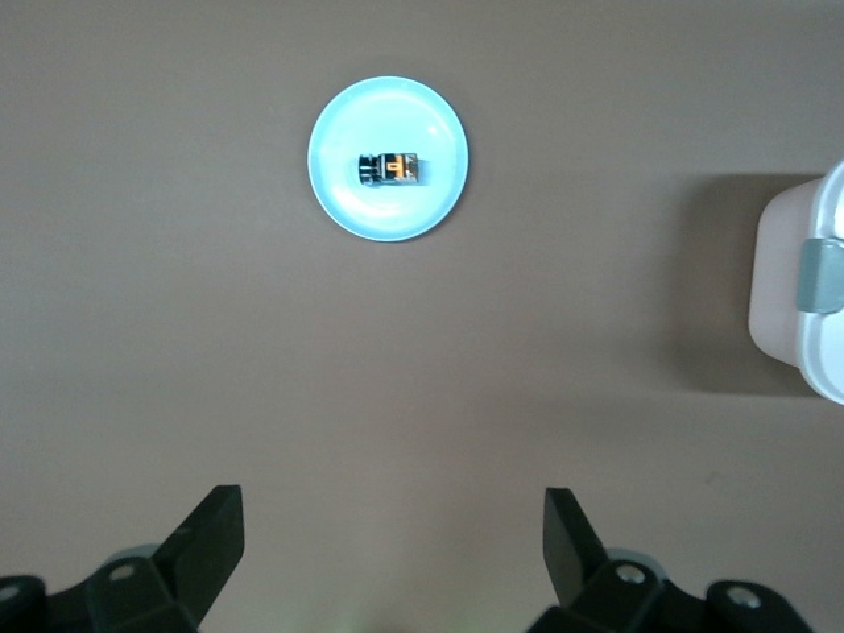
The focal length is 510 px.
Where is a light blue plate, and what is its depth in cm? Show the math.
Position in the image: (383, 115)
Endpoints: (388, 77), (388, 240)
Size in pixels = 240 − 77 = 163 px
Actual size ≈ 18.4 cm
Depth = focal length × actual size ÷ size in pixels = 510 × 18.4 ÷ 163 = 57.6 cm
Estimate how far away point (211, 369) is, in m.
0.648
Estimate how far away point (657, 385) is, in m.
0.616
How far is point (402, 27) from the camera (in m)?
0.585
